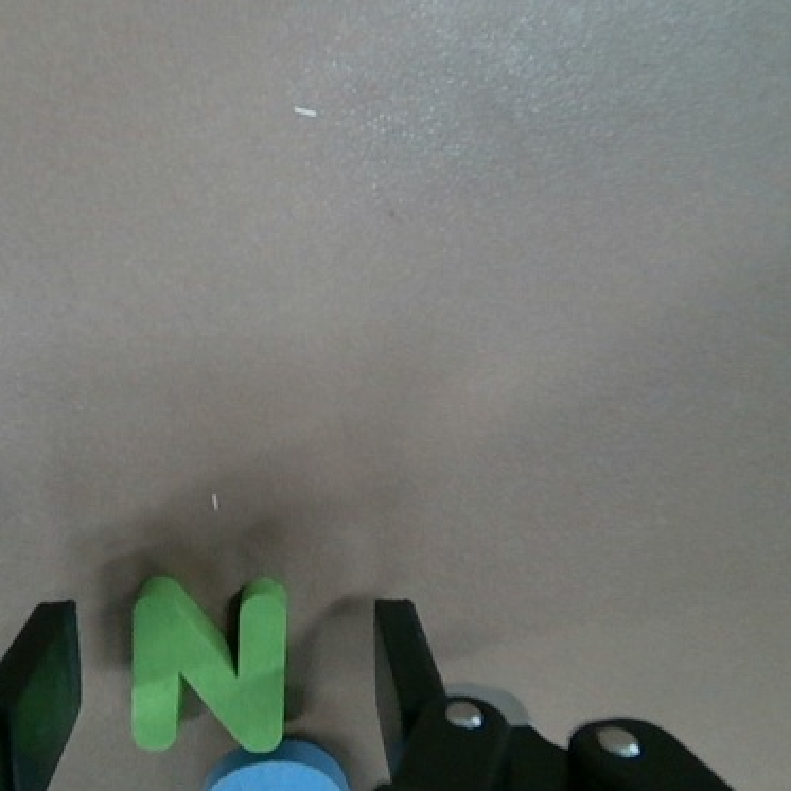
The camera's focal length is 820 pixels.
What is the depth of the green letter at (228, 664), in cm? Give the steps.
True size ~ 2.8 cm
Opposite edges: (135, 663), (286, 666)
Size in the image = sqrt((286 - 135)**2 + (666 - 663)**2) = 151 px
Depth = focal length * true size / size in the image = 820 * 2.8 / 151 = 15.2 cm
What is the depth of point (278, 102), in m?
0.155
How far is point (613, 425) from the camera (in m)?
0.161
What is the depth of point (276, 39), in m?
0.154
